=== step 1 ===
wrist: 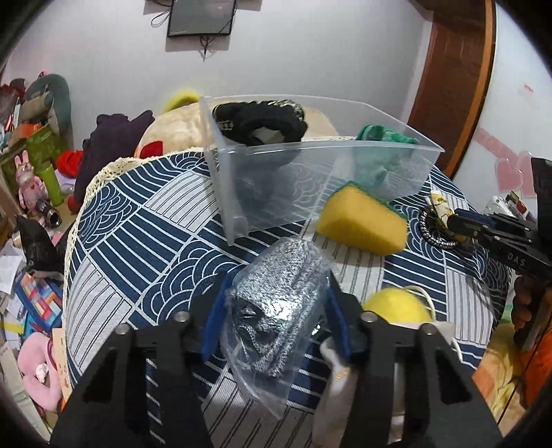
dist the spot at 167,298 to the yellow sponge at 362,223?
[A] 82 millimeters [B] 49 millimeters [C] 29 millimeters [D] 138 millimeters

D

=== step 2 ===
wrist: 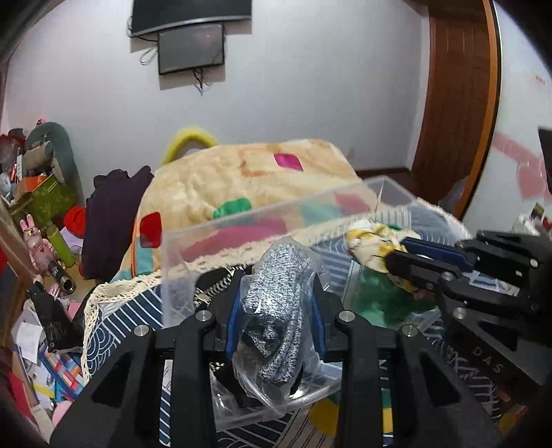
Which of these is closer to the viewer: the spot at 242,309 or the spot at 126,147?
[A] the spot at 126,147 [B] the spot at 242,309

B

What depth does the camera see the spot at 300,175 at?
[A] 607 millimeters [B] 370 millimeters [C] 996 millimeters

A

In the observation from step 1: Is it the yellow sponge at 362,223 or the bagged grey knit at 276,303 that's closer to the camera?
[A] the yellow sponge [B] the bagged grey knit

B

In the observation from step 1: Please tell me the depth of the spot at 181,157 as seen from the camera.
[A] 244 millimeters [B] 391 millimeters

A

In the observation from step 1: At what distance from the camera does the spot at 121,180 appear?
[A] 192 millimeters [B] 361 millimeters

A

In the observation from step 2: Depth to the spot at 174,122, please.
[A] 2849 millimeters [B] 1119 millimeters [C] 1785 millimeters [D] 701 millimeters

B

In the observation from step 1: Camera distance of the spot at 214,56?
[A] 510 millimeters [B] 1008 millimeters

B

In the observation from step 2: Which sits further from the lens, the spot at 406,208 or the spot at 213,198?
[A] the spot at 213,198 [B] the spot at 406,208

A

